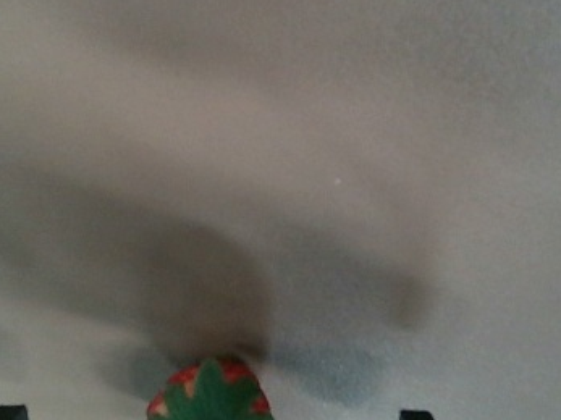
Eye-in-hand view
distance camera the point at 311,94
(Unit: inches) Return JSON.
Answer:
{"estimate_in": 4.6}
Can you tell how far the point at 143,21 is from the camera (inches)? Return JSON.
Answer:
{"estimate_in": 4.4}
I'm wondering how far the point at 130,391 is from the point at 2,130. (Unit: inches) Return JSON.
Answer:
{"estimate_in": 3.3}
How far from the camera would you say the point at 503,81 is (inches)? Return JSON.
Answer:
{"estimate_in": 4.5}
Guess how far the point at 130,391 is from the lens. (Unit: inches) Return JSON.
Answer:
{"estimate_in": 6.8}
what depth is the point at 379,419 at
(Unit: inches) Return JSON.
Answer:
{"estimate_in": 6.8}
